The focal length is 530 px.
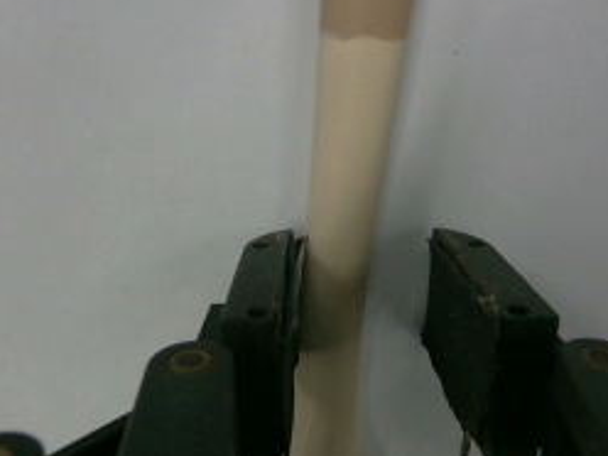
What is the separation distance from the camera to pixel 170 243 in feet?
0.365

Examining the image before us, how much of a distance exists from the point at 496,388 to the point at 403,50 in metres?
0.065

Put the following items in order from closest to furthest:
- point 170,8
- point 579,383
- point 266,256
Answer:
point 579,383 → point 266,256 → point 170,8

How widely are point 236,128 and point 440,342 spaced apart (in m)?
0.057

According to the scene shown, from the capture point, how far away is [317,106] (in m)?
0.105

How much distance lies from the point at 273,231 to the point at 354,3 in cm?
4.6

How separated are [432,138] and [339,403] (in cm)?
5.4

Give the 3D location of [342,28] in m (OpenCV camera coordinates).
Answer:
(0.007, -0.037, 0.100)

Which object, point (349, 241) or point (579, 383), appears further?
point (349, 241)

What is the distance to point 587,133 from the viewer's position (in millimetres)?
101

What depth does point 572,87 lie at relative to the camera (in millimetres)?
100

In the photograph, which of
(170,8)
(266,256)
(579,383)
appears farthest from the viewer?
(170,8)

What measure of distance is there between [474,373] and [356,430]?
36 mm

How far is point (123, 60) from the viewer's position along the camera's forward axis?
0.108 m

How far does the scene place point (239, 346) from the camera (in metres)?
0.070

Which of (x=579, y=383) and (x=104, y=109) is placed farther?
(x=104, y=109)

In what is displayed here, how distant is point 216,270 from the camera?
0.364 ft

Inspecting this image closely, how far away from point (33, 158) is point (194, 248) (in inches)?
1.53

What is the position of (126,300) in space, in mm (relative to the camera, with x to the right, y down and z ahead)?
(-37, 15, 114)

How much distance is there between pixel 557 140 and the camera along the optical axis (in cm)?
10.2

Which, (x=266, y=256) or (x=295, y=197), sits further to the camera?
(x=295, y=197)

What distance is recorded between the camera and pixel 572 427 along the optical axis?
0.198ft

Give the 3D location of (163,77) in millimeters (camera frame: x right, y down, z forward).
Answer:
(-28, -30, 108)
